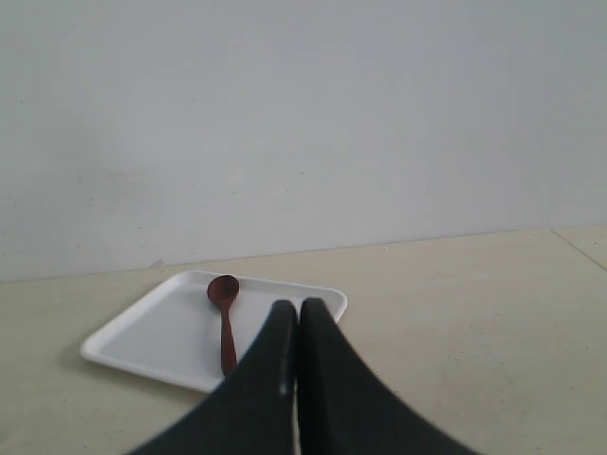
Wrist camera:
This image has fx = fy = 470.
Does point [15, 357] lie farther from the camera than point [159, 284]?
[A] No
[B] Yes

A

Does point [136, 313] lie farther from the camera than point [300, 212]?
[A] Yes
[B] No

B

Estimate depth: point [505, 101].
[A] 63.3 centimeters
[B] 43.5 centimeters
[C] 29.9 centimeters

A

